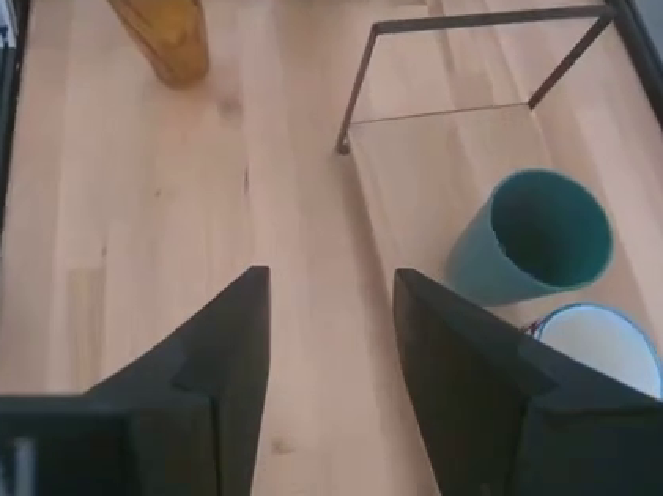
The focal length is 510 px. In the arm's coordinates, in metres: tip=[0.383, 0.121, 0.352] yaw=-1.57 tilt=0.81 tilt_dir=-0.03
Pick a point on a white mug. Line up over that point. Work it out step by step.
White mug: pixel (586, 331)
Where the gripper would land: (289, 418)
Offset right in the picture: about 0.186 m
Offset up in the picture: about 0.044 m
Picture right, in the arm's axes = (cos(yaw), sin(yaw)) = (cos(-1.57), sin(-1.57)) = (0.001, -1.000)
Picture up, in the arm's axes = (-sin(yaw), cos(yaw)) = (1.000, 0.001)
Move = offset right * picture right + offset up * picture up = 0.186 * (0.001, -1.000) + 0.044 * (1.000, 0.001) = (0.044, -0.186) m
New position = tip + move = (0.383, 0.121) + (0.044, -0.186) = (0.427, -0.065) m
Length of the move = sqrt(0.044^2 + (-0.186)^2) = 0.191 m
Lined up already (within 0.02 m)? 0.191 >= 0.02, so no
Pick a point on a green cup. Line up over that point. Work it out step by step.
Green cup: pixel (531, 252)
Where the gripper would land: (289, 418)
Offset right in the picture: about 0.187 m
Offset up in the picture: about 0.117 m
Picture right, in the arm's axes = (cos(yaw), sin(yaw)) = (cos(-1.57), sin(-1.57)) = (0.001, -1.000)
Picture up, in the arm's axes = (-sin(yaw), cos(yaw)) = (1.000, 0.001)
Move = offset right * picture right + offset up * picture up = 0.187 * (0.001, -1.000) + 0.117 * (1.000, 0.001) = (0.117, -0.187) m
New position = tip + move = (0.383, 0.121) + (0.117, -0.187) = (0.500, -0.066) m
Length of the move = sqrt(0.117^2 + (-0.187)^2) = 0.221 m
Lined up already (within 0.02 m)? 0.221 >= 0.02, so no
